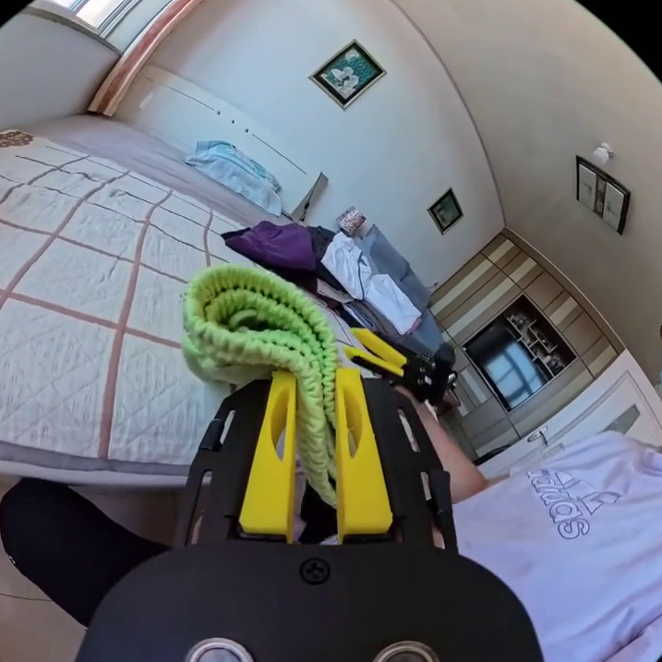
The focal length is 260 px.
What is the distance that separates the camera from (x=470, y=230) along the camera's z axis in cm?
365.5

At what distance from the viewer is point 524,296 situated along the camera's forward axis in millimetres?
3507

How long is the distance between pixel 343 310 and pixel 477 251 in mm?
4128

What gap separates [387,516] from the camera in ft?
0.189

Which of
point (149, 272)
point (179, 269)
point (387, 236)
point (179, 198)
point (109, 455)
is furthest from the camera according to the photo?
point (387, 236)

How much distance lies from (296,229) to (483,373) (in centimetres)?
382.0

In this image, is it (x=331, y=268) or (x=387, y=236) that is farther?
(x=387, y=236)

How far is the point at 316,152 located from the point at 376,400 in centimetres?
267.5

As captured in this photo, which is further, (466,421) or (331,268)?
(466,421)

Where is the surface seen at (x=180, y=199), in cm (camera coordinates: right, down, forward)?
(-53.4, -50.8, 79.9)

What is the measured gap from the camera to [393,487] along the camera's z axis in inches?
2.57

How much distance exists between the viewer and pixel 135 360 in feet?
0.906

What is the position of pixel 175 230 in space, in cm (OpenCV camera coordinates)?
(-41.5, -29.3, 61.1)

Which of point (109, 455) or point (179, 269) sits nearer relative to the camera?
point (109, 455)

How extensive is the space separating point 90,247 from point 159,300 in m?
0.188

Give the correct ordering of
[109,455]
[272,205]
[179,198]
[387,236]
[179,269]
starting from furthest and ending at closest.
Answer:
[387,236], [272,205], [179,198], [179,269], [109,455]

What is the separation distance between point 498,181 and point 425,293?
82.88 inches

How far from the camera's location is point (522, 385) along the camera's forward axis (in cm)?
326.9

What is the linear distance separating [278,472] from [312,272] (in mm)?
932

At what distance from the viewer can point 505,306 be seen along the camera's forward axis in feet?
11.992

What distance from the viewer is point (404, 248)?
3402mm

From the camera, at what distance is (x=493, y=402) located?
3.408 m

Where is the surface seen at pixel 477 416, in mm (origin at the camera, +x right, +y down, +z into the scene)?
(2279, 1218, 3473)
